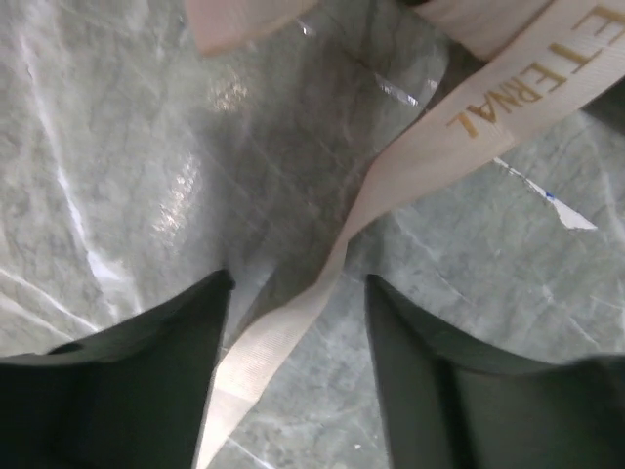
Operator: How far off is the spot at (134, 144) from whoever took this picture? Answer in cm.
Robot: 13.0 cm
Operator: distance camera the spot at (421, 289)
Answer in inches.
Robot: 6.3 in
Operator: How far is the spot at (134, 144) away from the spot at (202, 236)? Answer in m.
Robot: 0.040 m
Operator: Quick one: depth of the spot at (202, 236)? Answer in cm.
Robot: 14.5 cm
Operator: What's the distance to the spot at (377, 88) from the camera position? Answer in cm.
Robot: 12.6 cm
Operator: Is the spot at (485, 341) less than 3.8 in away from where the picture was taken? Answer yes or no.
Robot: no
